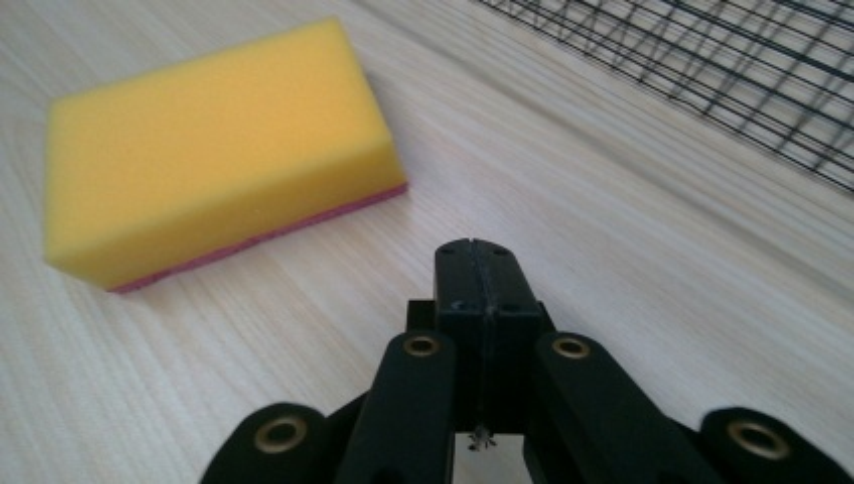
What's the depth of the sponge seen at (x=214, y=152) in this frame in cm? -> That's 13.9 centimetres.
Tell me how long the sponge seen at (x=214, y=152) is, end to end. Answer in cm. -> around 10.8 centimetres
Can the hand, opened 4 centimetres, get around the sponge seen at (x=214, y=152)? Write 1 for yes and 0 for no. -> 0
